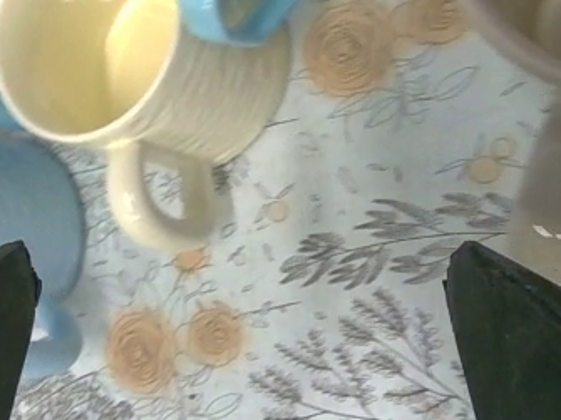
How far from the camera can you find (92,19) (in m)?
0.329

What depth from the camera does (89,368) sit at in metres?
0.359

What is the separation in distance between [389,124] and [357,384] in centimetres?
10.8

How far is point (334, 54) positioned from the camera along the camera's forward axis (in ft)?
1.026

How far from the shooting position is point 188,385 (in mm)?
337

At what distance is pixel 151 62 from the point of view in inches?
13.60

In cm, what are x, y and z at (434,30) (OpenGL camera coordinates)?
(6.3, 7.3, -29.6)

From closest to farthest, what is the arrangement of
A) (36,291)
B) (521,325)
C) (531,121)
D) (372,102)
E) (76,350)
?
(521,325) < (36,291) < (531,121) < (372,102) < (76,350)

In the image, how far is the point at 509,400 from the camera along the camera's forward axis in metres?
0.119

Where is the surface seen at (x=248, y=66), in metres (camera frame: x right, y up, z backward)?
(-0.013, 0.058, -0.287)

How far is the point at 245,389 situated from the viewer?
32.6 centimetres

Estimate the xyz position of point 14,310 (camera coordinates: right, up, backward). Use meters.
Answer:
(-0.050, -0.019, -0.136)

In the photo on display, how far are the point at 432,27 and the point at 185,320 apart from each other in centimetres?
17.1

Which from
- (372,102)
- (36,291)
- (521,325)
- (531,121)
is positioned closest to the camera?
(521,325)

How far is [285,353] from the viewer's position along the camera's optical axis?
319 mm

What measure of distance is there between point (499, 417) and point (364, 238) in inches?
7.24

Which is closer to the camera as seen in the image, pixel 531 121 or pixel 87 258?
pixel 531 121

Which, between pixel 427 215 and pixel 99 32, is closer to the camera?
pixel 427 215

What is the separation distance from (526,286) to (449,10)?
0.203m

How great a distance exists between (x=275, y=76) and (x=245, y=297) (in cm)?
9.9

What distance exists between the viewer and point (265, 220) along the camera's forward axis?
0.324 metres

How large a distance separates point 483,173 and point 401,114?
1.61 inches

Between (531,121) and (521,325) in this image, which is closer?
(521,325)
